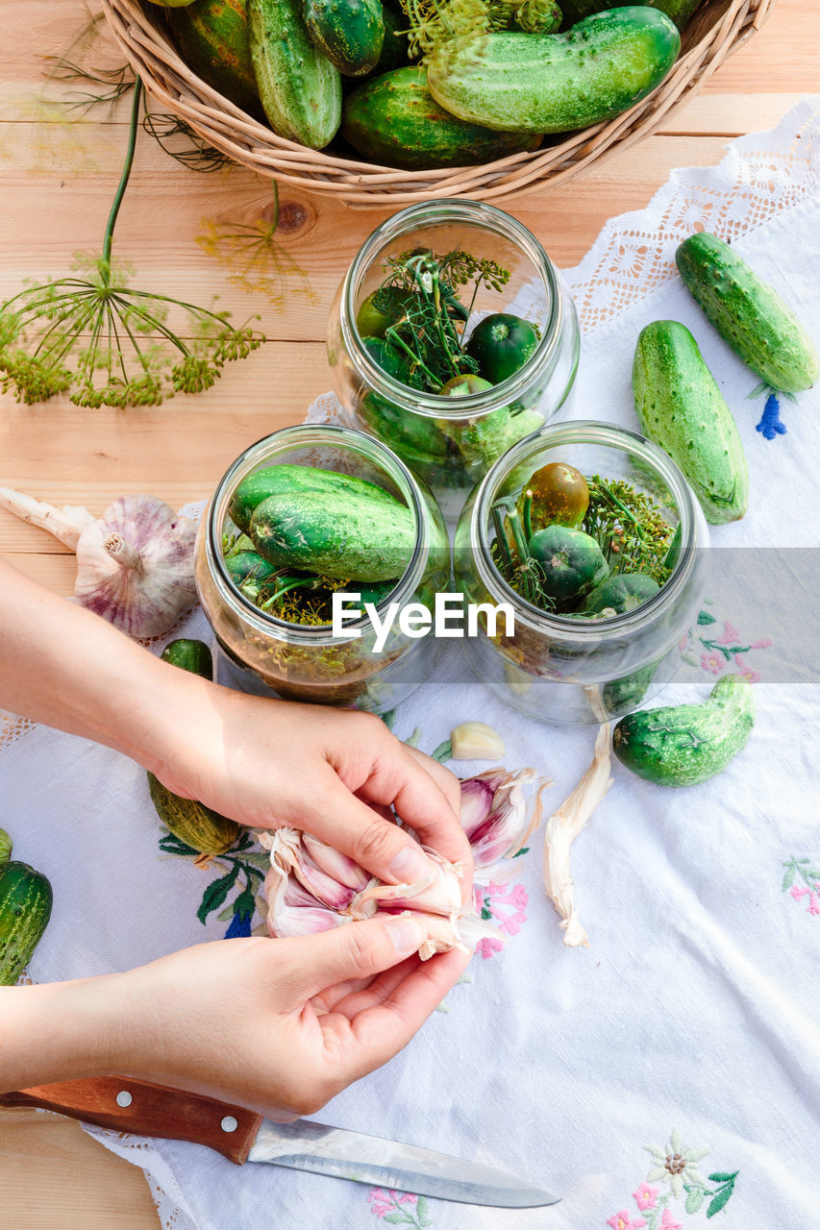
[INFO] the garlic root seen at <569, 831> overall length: 9.9cm
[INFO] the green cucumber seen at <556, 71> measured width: 4.1cm
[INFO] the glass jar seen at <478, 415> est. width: 10.6cm
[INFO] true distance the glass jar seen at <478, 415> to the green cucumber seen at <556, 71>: 15.0cm
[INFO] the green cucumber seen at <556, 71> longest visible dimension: 10.5cm
